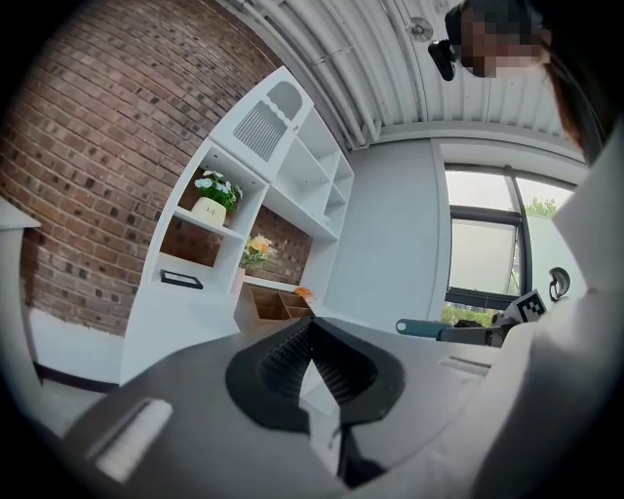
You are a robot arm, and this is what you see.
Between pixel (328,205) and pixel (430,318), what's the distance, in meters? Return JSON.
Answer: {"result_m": 1.217}
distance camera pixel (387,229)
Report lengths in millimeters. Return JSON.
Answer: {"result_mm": 1245}
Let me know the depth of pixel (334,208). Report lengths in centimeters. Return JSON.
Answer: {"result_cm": 121.0}
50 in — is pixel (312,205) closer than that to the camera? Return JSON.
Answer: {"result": true}
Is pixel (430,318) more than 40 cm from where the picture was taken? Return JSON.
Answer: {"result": true}
